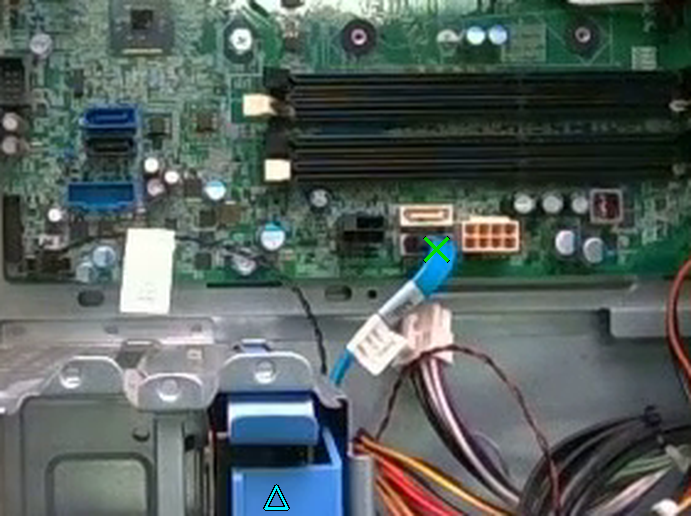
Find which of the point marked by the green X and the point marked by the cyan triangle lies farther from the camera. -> In this photo, of the point marked by the green X and the point marked by the cyan triangle, the more distant one is the point marked by the green X.
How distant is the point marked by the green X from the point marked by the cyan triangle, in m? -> Between the point marked by the cyan triangle and the point marked by the green X, the distance is 0.121 m.
